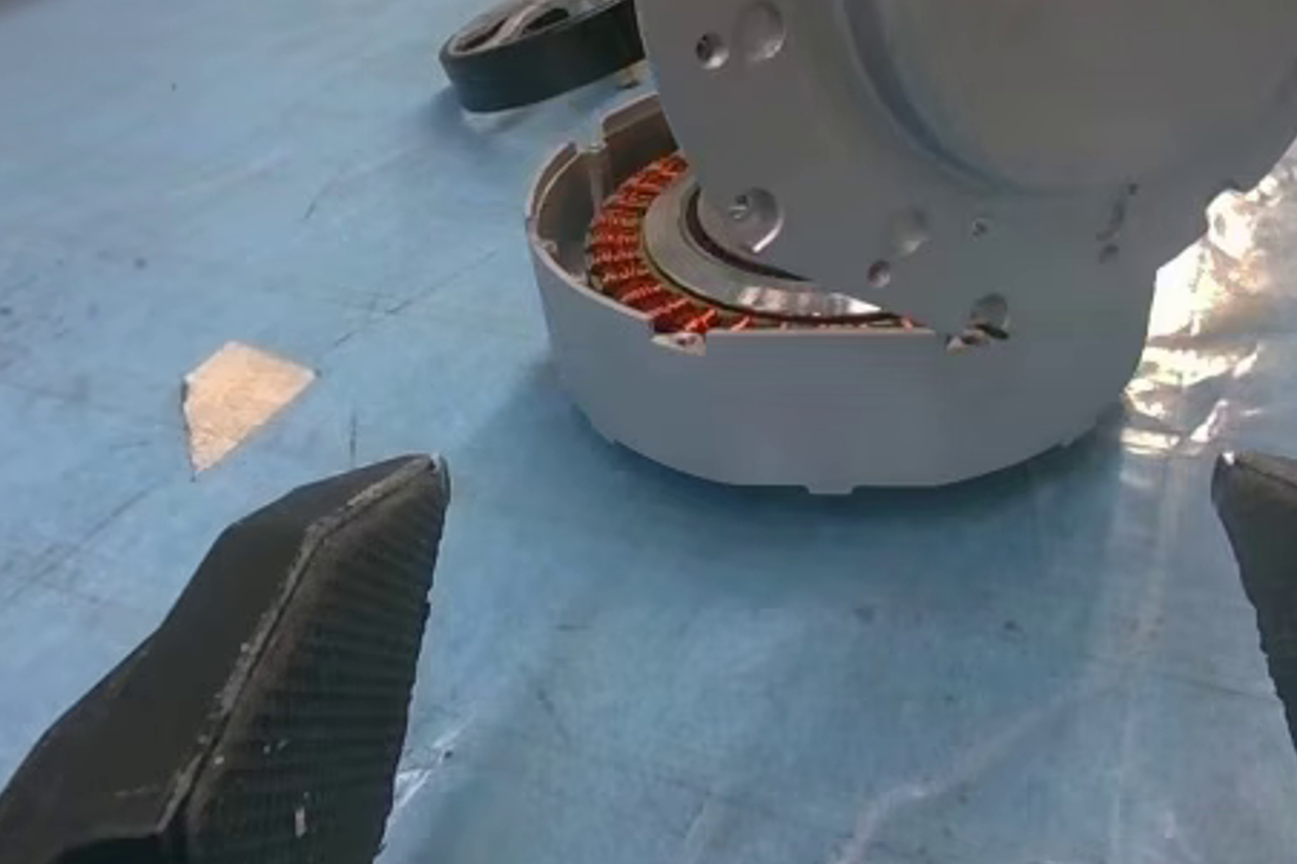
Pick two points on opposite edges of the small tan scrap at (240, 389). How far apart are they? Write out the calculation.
Actual size ≈ 2.2 cm
Edge pixels: (183, 434), (283, 356)
Apparent size = √((283 - 183)² + (434 - 356)²) = 127 px
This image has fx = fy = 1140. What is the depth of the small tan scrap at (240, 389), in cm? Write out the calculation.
Distance from the camera = focal length × actual size / apparent size = 1140 × 2.2 / 127 = 19.7 cm
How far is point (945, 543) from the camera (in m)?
0.150
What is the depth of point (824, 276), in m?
0.119
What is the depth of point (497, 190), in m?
0.249
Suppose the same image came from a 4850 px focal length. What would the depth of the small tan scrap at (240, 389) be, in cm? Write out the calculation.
Distance from the camera = focal length × actual size / apparent size = 4850 × 2.2 / 127 = 84.0 cm
